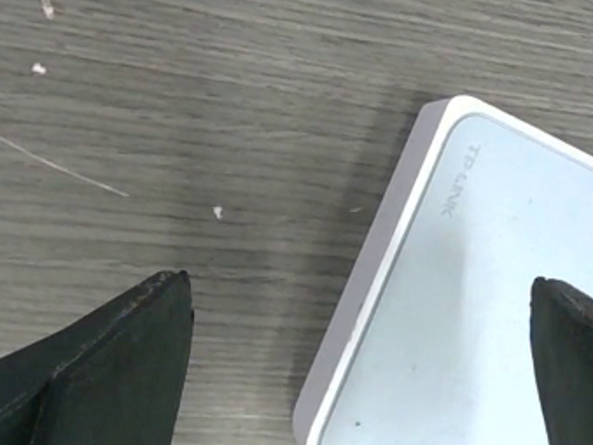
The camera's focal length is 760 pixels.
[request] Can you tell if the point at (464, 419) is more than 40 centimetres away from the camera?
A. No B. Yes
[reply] A
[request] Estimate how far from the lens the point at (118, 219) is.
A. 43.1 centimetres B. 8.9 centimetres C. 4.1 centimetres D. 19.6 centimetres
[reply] D
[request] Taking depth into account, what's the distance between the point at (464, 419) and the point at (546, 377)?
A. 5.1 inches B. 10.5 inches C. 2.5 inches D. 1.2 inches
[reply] C
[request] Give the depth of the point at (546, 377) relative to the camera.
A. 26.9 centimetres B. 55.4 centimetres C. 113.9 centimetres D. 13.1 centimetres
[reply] D
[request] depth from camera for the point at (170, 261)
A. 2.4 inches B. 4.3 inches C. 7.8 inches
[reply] C
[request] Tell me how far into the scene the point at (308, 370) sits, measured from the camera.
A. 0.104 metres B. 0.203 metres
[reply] B
